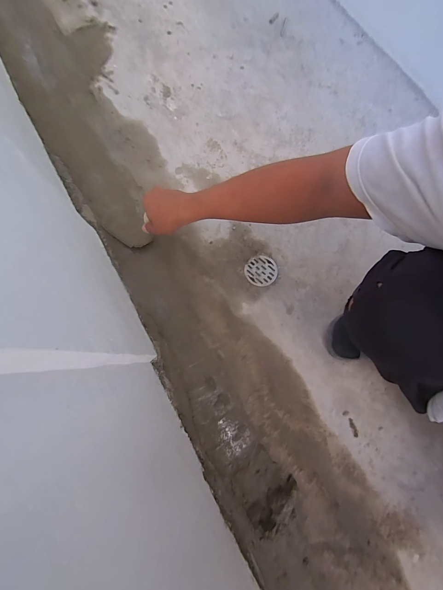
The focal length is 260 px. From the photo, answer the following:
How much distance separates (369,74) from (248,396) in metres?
0.915

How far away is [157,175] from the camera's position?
0.657 meters

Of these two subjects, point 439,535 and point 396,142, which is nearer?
point 396,142

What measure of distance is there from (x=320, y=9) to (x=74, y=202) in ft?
2.995

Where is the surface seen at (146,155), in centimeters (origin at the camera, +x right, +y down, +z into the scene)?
(-18.9, -35.4, 67.0)

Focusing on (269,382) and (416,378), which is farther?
(269,382)

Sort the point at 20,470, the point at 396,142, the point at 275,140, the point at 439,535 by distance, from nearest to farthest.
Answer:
1. the point at 396,142
2. the point at 20,470
3. the point at 439,535
4. the point at 275,140

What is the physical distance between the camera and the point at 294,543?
472 millimetres

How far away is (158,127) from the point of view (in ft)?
2.267

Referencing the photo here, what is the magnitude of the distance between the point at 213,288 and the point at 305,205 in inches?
11.16

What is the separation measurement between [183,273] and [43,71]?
0.683m

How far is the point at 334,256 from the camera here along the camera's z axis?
0.621 metres

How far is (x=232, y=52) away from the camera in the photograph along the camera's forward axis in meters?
0.748

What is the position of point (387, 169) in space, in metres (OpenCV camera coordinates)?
(0.160, -0.121, 0.254)

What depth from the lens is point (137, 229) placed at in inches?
24.24

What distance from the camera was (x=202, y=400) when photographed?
53.3 cm

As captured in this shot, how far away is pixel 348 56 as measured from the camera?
2.429 ft

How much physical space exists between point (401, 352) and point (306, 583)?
19.78 inches

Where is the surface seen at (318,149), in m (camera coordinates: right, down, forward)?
(0.251, -0.375, 0.681)

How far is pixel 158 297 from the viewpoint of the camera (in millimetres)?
581

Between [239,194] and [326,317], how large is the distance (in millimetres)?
334

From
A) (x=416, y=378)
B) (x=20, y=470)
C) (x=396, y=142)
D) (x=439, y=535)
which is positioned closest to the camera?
(x=416, y=378)
